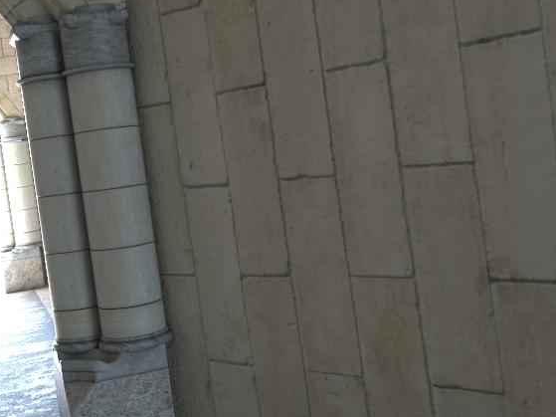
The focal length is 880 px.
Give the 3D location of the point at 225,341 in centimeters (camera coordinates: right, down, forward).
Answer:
(-20, 51, 338)

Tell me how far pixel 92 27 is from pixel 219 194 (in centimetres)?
80

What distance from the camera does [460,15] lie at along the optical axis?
2.55 m

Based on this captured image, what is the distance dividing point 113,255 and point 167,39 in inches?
33.8

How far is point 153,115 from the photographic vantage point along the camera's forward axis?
3.47 metres

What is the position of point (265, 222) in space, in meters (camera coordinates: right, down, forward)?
(-0.05, 0.05, 3.16)

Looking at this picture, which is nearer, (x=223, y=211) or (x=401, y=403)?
(x=401, y=403)

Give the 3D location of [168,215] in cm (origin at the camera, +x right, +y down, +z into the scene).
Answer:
(-44, 3, 349)

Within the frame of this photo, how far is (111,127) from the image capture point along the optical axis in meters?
3.36

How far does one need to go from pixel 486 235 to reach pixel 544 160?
0.28 metres

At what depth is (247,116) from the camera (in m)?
3.14

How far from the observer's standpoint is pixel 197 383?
3.52 m

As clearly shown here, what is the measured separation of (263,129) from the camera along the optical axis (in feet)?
10.2

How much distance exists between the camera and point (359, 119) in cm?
283

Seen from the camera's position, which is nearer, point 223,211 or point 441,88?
point 441,88

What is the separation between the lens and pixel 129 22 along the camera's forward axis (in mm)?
3489

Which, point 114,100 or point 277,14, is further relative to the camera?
point 114,100

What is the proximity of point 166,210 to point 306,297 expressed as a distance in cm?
75

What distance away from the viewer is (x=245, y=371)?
3.33m

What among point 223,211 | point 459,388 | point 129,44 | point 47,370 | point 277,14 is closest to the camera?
point 459,388

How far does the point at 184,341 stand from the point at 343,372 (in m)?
0.79

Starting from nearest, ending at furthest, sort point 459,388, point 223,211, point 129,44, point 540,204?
point 540,204, point 459,388, point 223,211, point 129,44

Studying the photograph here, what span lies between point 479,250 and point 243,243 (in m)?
0.95
